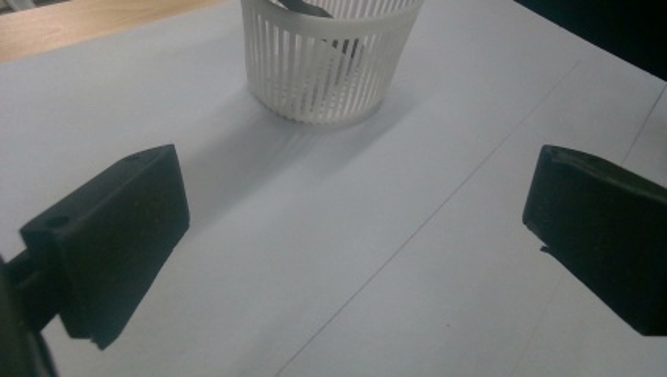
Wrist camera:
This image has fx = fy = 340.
[request] Is the surface at [647, 156] nearer the camera than the surface at [600, 65], or is it the reverse?
[reply] It's the surface at [647, 156].
[request] Need to know the nearer one: the surface at [277, 154] or the surface at [623, 99].
[reply] Should be the surface at [277, 154].
[request] Find the distance between the surface at [483, 267] and the camera. I need it in meters. No need to be exact.
[reply] The camera is 0.23 m from the surface at [483, 267].
[request] How far is the surface at [205, 142] from me, looking through this camera, in meters? No need to be exact.
[reply] Around 0.25 m.
[request] Distance, the surface at [600, 65] to the surface at [277, 154], in meters? No need to be exact.
[reply] roughly 0.43 m
[request] Need depth of the surface at [147, 161] from the camera. I need it in meters. No need to be exact.
[reply] 0.07 m, roughly.
